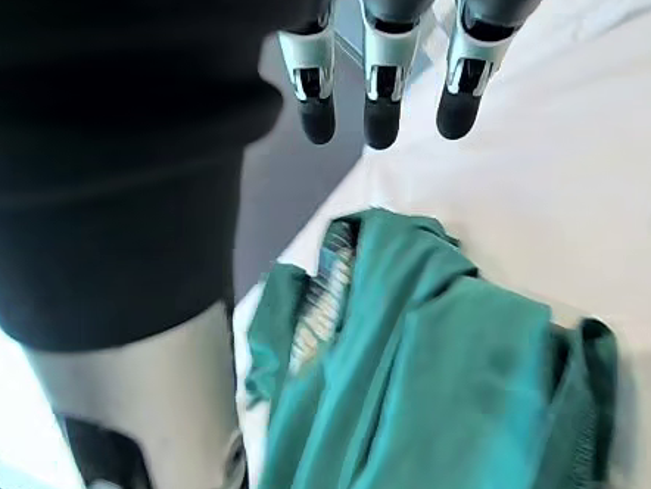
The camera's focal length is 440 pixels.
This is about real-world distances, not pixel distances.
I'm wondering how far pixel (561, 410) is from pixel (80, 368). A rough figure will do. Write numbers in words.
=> seventeen centimetres
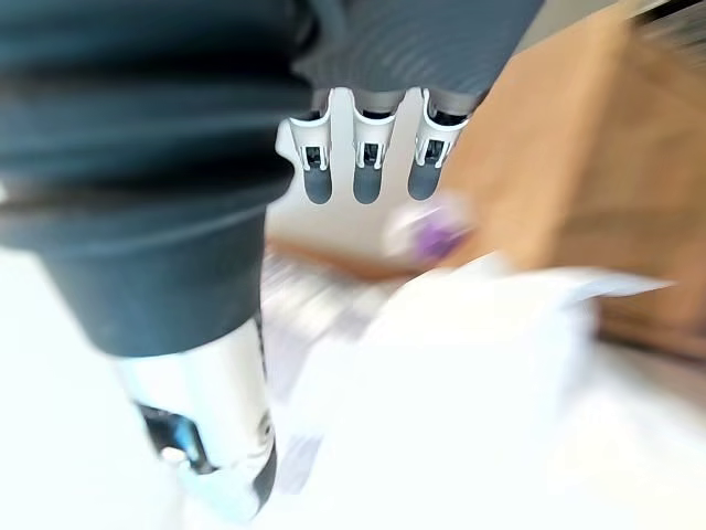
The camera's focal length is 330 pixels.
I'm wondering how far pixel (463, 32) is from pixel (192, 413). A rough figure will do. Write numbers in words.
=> nine centimetres
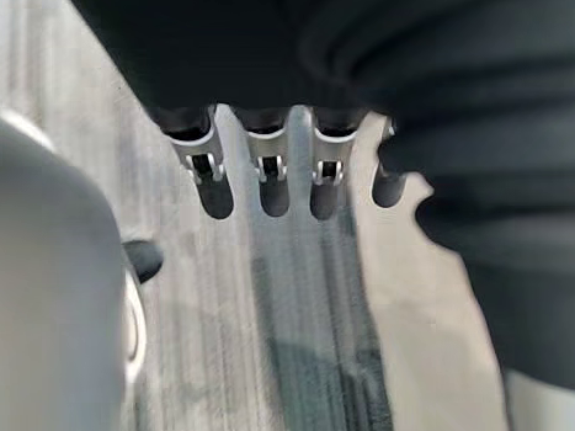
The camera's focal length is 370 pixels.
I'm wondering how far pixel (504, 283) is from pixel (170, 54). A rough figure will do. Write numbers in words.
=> eight centimetres
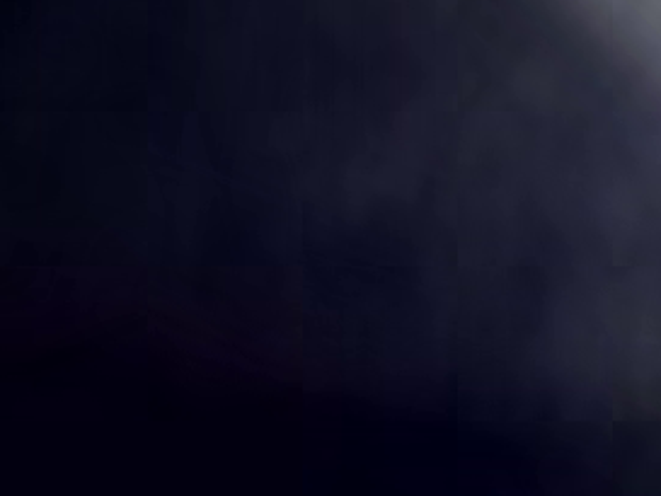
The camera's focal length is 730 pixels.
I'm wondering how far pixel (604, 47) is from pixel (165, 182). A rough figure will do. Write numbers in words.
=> six centimetres
